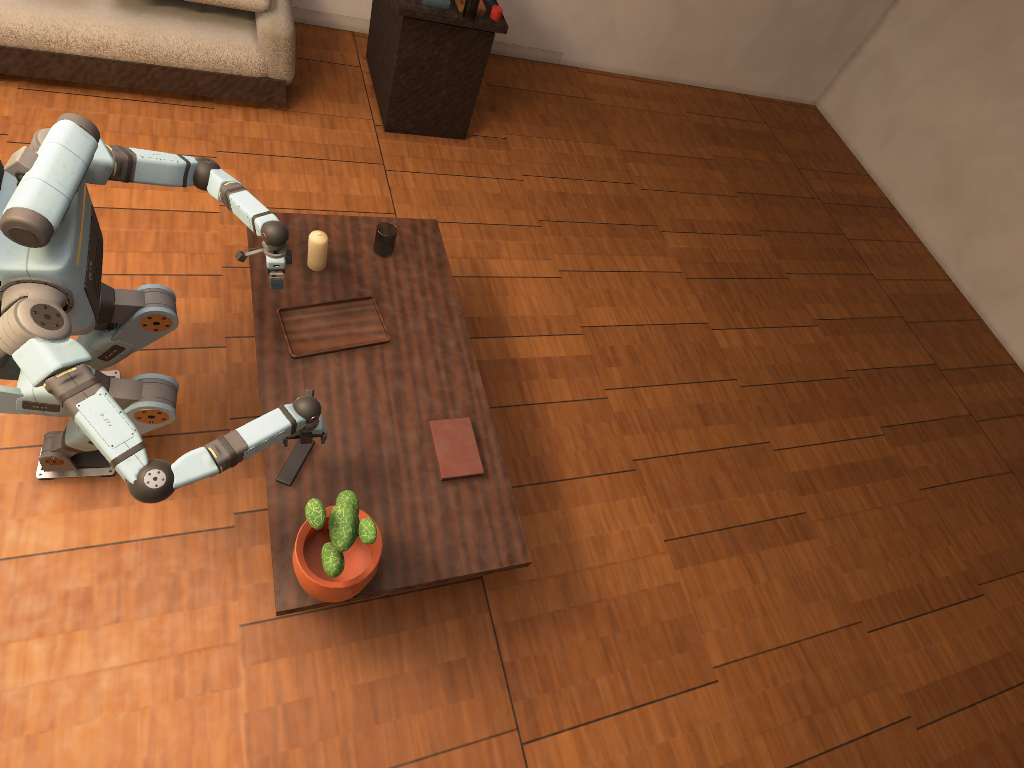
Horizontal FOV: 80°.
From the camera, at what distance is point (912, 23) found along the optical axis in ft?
15.944

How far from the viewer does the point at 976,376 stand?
4.102m

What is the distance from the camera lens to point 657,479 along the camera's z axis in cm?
283.5

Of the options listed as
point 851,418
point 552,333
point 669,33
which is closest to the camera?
point 552,333

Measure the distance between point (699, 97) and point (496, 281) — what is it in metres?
3.092

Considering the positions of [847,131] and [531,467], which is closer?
[531,467]

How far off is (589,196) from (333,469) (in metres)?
2.630

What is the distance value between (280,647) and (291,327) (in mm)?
1080

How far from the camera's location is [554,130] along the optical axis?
4144 mm

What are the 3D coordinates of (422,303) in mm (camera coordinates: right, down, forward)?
(-355, -320, 2424)

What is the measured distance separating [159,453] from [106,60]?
6.685 ft

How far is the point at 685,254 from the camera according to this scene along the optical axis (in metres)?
3.841

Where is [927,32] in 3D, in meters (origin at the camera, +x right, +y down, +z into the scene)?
(3.239, -2.740, 4.760)

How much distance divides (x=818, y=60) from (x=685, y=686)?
5.307 meters

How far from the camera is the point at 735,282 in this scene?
384.3cm

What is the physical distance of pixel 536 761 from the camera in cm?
205.3

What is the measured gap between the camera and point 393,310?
2361 millimetres

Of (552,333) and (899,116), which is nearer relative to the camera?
(552,333)

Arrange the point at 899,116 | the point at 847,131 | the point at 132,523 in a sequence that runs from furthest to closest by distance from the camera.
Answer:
the point at 847,131 > the point at 899,116 > the point at 132,523

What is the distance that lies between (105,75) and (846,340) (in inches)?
172.15

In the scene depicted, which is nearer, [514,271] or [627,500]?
[627,500]

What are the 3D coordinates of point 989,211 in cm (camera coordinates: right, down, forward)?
(347.6, -125.6, 444.5)

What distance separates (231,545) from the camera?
6.971ft
